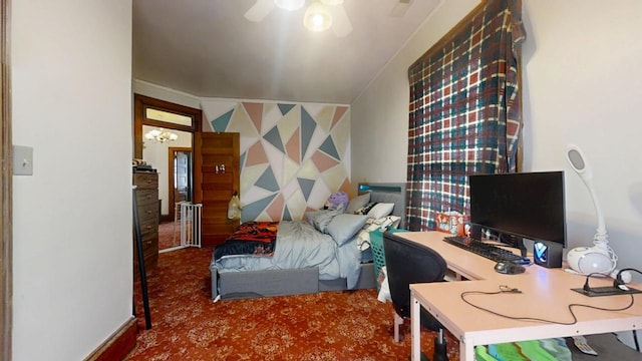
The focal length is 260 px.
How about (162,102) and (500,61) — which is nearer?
(500,61)

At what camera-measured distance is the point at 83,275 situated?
141cm

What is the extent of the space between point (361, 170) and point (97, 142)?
11.5ft

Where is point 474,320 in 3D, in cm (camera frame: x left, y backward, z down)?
(-46, -77, 42)

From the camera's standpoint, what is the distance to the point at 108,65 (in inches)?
64.3

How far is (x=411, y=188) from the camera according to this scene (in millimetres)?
2557

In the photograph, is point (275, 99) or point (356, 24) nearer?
point (356, 24)

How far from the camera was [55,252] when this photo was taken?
122cm

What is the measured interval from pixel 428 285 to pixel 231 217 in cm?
402

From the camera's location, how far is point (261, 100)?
480 centimetres

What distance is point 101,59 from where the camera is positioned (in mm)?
1573

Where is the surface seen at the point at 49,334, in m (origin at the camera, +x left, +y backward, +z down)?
(1.27, -1.19, 0.72)

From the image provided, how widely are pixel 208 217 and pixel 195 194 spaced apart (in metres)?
0.48

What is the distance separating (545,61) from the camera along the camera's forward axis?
137 cm

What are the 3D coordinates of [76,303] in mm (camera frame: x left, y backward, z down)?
(1300, -1357, 654)

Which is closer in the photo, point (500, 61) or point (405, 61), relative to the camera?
point (500, 61)

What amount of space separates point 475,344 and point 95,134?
209cm

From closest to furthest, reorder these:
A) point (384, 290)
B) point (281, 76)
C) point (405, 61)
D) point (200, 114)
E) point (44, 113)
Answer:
point (44, 113)
point (384, 290)
point (405, 61)
point (281, 76)
point (200, 114)

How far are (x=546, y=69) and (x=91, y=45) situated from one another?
2.55m

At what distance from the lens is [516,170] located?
152 centimetres

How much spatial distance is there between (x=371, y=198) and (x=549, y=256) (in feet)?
7.76

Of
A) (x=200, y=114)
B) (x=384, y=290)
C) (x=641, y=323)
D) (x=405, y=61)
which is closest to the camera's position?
(x=641, y=323)

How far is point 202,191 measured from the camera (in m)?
4.57
